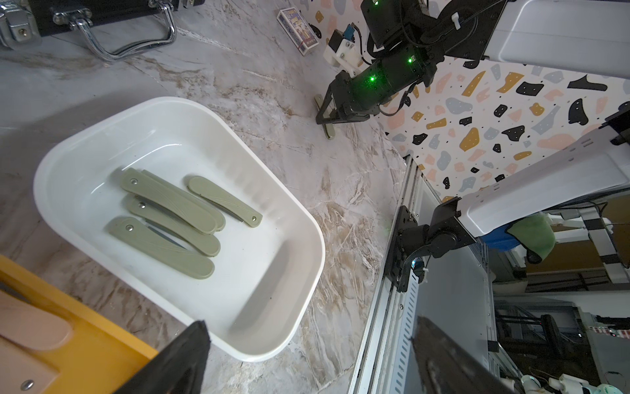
Input: Tell me how wide the white storage box at (169, 137) is. Round it.
Output: 16 centimeters.
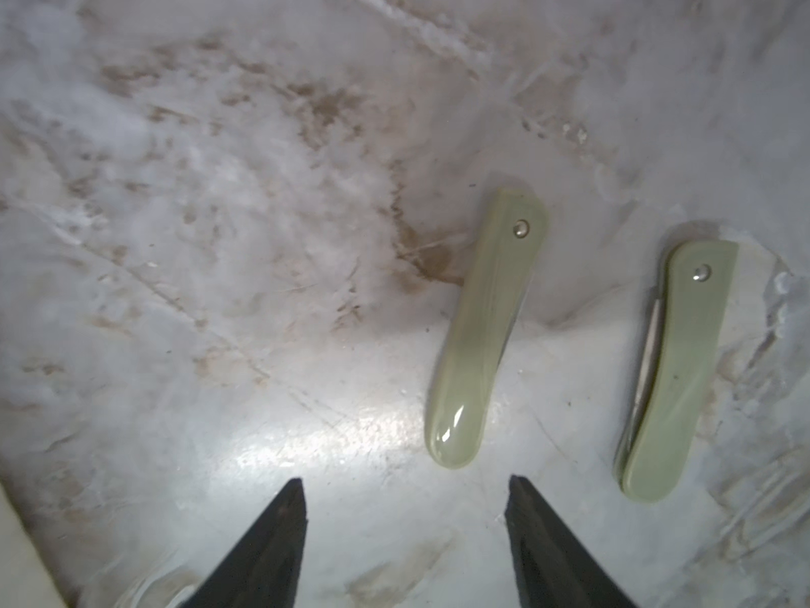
Input: Tell me how wide the sage-green knife at (515, 224) is. Round it.
Output: 2 centimeters.
